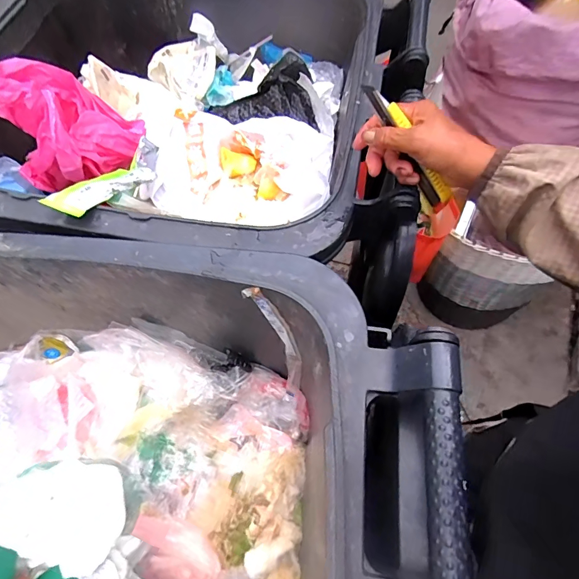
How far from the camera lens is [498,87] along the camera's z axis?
1081 mm

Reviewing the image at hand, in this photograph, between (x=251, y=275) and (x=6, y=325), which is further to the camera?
(x=6, y=325)

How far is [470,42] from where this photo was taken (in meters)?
1.02

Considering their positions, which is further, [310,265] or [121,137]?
[121,137]

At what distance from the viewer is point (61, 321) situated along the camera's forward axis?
56.5 cm

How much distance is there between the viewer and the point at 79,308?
52.2 centimetres

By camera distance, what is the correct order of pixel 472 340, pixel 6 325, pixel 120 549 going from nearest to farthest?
pixel 120 549 → pixel 6 325 → pixel 472 340

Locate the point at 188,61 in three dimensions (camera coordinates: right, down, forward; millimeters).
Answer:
(-181, -405, 706)

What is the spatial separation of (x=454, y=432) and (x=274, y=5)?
71.5cm

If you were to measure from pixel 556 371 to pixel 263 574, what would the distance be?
1.26m

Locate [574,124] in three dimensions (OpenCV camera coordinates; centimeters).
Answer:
(79.3, -46.0, 114.1)

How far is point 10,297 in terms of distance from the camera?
1.624 ft

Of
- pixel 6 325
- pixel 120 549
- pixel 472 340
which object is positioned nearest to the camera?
pixel 120 549

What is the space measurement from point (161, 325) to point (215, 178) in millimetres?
233

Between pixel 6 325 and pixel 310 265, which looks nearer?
pixel 310 265

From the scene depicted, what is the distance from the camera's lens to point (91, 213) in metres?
0.44

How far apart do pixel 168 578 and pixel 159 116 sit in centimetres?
65.6

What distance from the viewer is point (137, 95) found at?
657 mm

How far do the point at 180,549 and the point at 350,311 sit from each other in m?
0.39

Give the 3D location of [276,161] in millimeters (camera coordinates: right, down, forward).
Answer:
(-20, -197, 614)

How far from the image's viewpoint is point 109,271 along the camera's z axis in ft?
1.33

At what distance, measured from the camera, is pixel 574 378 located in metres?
1.37

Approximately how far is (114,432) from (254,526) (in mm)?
266
